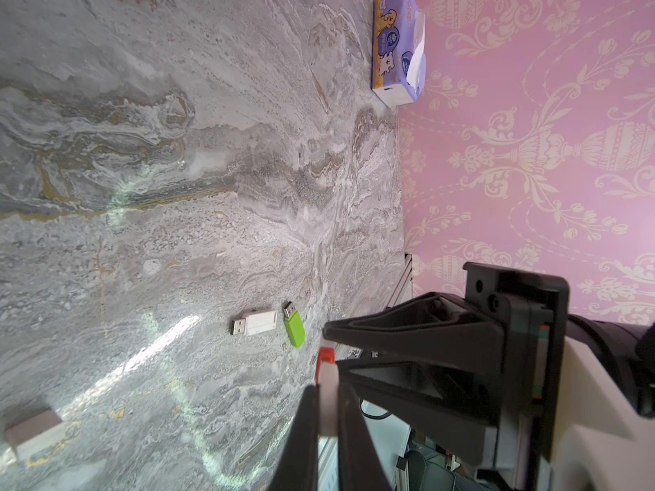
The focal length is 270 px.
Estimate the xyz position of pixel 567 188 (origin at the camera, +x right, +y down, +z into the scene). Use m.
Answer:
(0.495, -0.111, 0.564)

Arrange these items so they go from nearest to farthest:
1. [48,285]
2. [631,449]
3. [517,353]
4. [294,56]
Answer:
[631,449] → [517,353] → [48,285] → [294,56]

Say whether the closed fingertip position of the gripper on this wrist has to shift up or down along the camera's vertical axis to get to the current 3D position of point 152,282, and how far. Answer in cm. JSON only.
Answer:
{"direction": "up", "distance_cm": 2.6}

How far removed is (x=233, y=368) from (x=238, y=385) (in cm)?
1.8

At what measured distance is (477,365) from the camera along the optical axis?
120mm

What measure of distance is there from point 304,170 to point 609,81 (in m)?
0.577

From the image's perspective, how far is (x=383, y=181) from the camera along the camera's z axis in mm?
549

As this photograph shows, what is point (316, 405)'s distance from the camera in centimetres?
8.2

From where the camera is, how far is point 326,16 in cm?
33.2

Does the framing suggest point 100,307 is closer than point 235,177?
Yes

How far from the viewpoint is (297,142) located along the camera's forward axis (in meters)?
0.302

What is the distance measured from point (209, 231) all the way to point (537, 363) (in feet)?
0.703

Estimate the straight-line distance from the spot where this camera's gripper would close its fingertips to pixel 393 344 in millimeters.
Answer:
46

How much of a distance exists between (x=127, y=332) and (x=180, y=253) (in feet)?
0.181

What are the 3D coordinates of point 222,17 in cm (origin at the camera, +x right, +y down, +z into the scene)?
(-8.1, -16.4, 21.0)

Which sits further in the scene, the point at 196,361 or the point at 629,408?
the point at 196,361

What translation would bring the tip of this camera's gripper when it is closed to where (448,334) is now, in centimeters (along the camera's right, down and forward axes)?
(5.4, -1.2, 2.8)

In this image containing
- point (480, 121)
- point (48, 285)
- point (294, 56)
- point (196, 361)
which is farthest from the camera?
point (480, 121)

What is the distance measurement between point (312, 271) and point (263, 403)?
0.474 ft

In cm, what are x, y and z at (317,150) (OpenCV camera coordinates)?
(-1.3, -10.9, 33.5)

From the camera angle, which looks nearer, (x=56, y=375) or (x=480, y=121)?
(x=56, y=375)

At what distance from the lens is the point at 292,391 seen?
329 mm

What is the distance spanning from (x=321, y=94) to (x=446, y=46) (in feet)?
1.330

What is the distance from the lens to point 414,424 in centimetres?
12.8

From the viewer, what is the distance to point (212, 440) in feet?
0.767

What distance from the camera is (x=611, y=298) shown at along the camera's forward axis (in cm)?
60.3

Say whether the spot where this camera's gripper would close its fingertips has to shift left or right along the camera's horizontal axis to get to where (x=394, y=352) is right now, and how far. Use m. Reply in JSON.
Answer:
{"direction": "right", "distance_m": 0.031}
